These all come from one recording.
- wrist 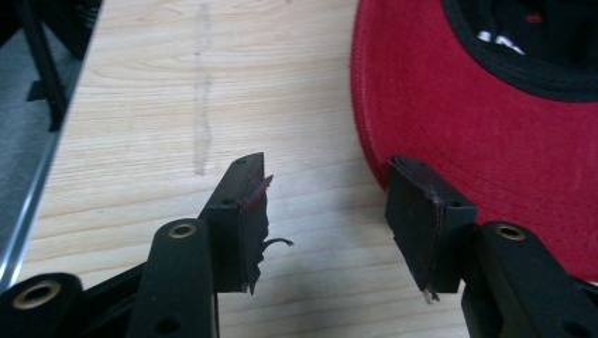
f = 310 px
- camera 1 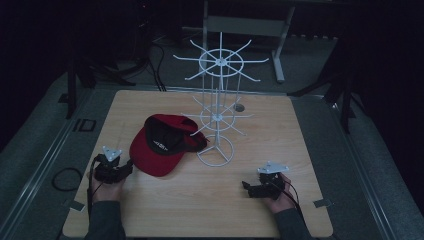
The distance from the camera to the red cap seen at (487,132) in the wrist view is 14.9 centimetres.
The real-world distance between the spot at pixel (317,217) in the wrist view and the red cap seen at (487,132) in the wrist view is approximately 9.3 centimetres.
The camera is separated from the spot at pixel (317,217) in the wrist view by 13.8 centimetres.
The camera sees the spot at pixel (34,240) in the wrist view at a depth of 14.0 centimetres.
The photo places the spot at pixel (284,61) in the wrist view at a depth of 19.0 centimetres.
